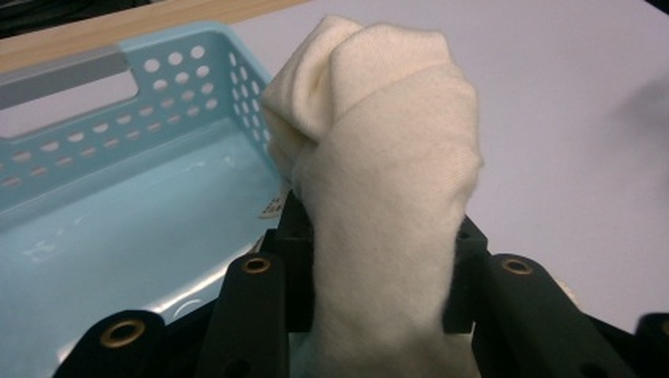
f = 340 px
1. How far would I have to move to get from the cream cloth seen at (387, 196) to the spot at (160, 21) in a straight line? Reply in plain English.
About 40.8 centimetres apart.
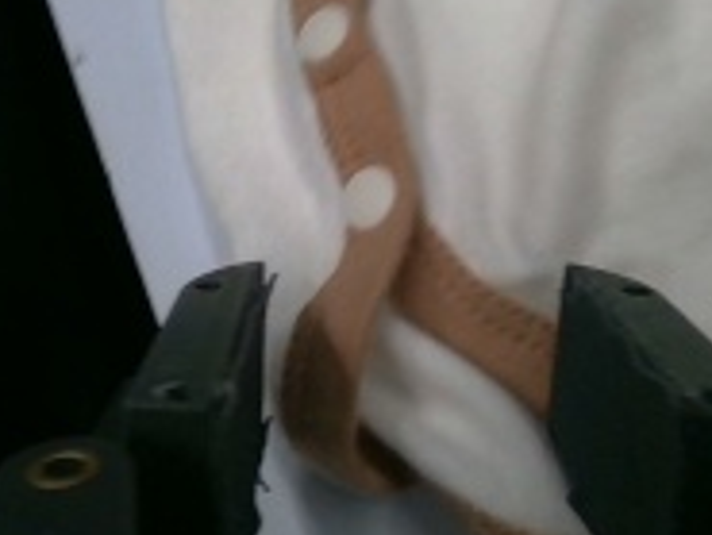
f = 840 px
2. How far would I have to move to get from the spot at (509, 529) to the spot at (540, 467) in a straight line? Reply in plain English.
About 0.8 centimetres apart.
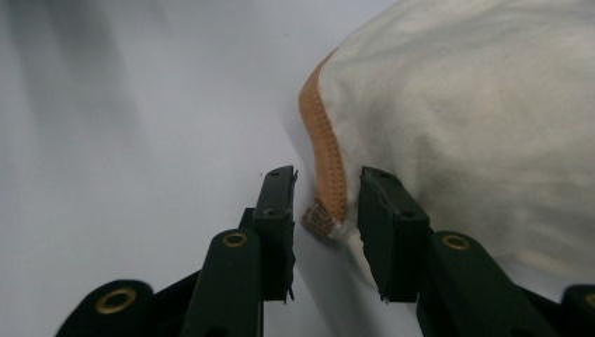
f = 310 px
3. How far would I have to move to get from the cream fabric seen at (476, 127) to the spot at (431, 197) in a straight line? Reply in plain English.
About 2.0 centimetres apart.
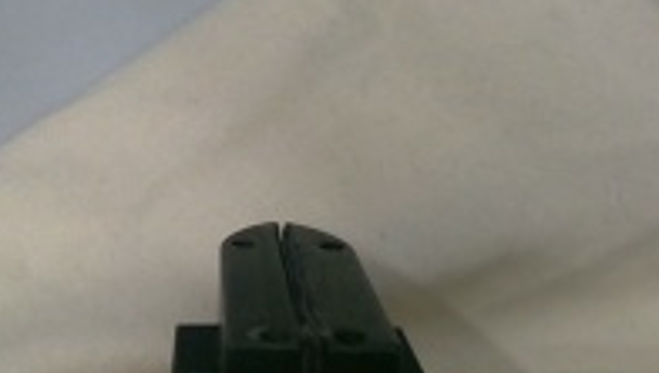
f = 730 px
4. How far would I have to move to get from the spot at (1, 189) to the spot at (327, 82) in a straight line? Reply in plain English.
About 6.3 centimetres apart.
